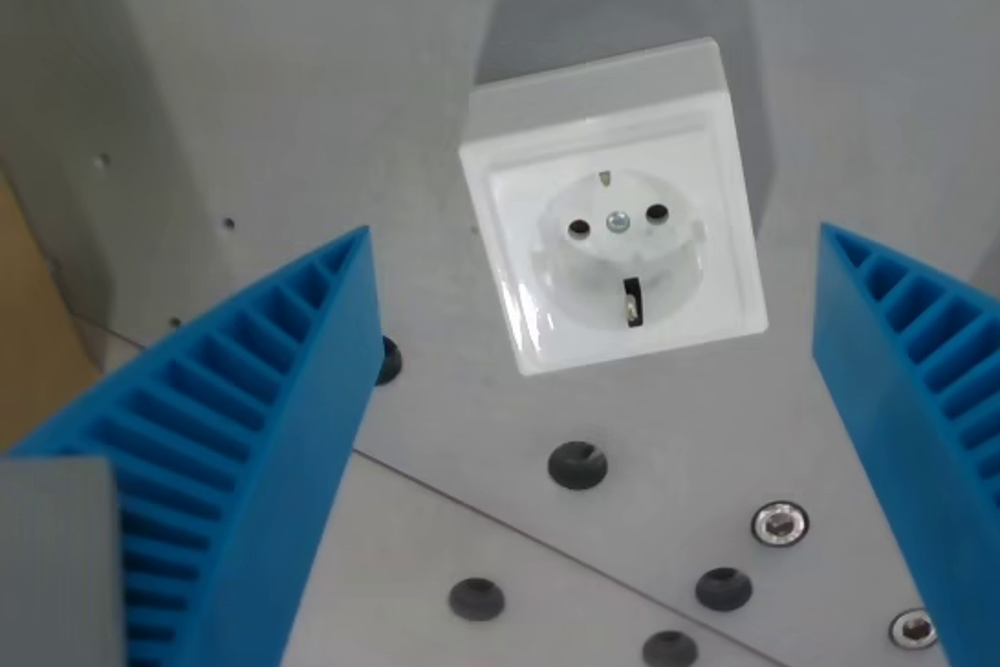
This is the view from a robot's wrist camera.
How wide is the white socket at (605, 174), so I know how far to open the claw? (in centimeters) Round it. 6 centimeters
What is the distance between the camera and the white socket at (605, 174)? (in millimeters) 249 millimeters
